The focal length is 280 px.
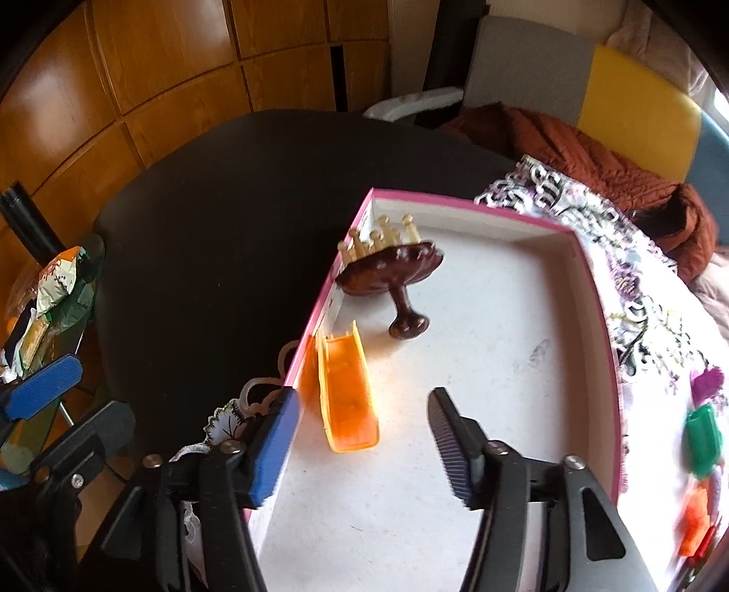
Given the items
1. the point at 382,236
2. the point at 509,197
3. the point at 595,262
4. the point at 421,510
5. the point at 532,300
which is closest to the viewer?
the point at 421,510

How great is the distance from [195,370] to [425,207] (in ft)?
0.717

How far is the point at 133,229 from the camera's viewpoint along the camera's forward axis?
295 mm

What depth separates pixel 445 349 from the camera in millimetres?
167

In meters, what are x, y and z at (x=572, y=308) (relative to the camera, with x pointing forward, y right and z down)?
(0.174, 0.163, -0.008)

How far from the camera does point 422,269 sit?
0.495ft

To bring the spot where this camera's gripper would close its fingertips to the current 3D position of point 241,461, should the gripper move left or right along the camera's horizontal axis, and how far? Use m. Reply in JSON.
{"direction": "left", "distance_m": 0.037}

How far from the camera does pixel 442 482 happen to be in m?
0.125

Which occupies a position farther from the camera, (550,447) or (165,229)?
(165,229)

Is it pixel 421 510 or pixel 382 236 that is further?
pixel 382 236

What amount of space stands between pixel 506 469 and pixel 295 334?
0.151 meters

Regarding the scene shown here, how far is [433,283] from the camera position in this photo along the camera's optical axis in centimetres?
19.4

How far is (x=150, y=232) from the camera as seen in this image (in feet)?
0.918

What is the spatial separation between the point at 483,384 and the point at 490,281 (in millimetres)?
82

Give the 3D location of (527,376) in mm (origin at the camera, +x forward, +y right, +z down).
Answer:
(152, 104, 36)

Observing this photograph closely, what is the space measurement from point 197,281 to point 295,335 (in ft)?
0.386

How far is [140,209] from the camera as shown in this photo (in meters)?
0.329

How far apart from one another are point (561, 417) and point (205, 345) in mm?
248

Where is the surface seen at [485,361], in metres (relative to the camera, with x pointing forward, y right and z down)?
(0.161, 0.076, 0.026)

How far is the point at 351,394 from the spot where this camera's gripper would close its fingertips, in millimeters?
9

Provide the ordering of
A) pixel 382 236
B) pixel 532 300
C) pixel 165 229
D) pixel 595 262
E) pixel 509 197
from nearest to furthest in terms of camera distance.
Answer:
pixel 382 236 < pixel 532 300 < pixel 595 262 < pixel 509 197 < pixel 165 229

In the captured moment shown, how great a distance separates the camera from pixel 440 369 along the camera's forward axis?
0.160 m

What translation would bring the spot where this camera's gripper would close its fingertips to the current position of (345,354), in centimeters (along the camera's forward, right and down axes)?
(1.3, -1.0, -1.8)

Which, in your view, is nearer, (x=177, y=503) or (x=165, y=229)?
(x=177, y=503)

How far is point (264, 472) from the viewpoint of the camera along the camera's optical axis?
70 millimetres

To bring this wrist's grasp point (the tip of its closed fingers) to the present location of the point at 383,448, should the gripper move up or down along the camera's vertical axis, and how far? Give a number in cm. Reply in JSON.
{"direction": "down", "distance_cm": 3.3}

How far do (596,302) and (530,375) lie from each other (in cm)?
7.6
